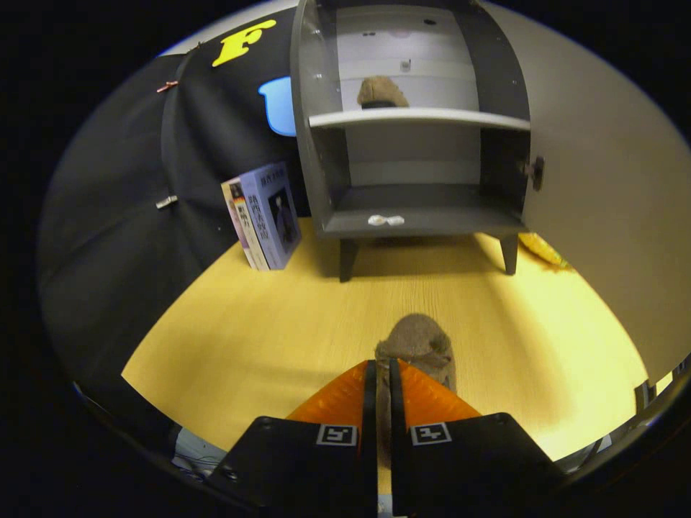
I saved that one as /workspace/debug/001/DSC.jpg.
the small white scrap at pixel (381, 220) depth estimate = 374 mm
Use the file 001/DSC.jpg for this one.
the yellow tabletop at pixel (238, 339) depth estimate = 350 mm
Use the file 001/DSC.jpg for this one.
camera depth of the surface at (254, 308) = 416 mm
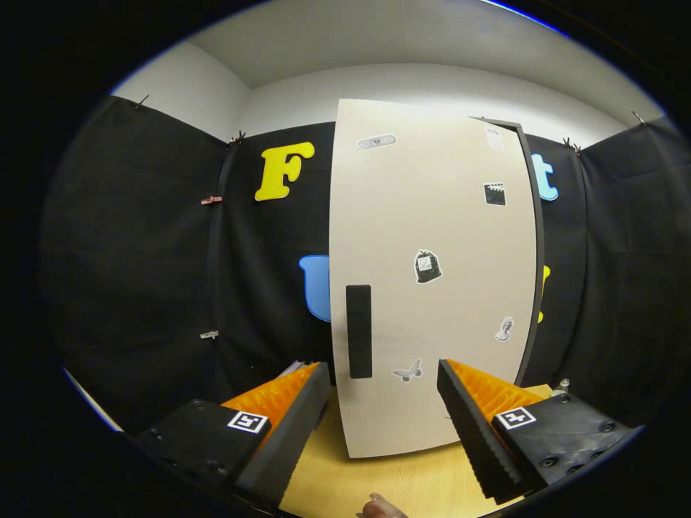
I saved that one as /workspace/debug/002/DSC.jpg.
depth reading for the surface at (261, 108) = 947 mm
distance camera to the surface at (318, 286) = 862 mm
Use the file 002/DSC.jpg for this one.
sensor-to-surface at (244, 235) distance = 907 mm
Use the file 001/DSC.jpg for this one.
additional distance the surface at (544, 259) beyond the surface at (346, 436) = 326 mm
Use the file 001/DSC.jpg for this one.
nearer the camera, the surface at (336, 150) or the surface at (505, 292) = the surface at (505, 292)
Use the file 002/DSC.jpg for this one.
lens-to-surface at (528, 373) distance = 660 mm
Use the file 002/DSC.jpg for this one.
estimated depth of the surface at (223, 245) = 911 mm
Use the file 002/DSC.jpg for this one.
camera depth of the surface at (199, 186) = 825 mm
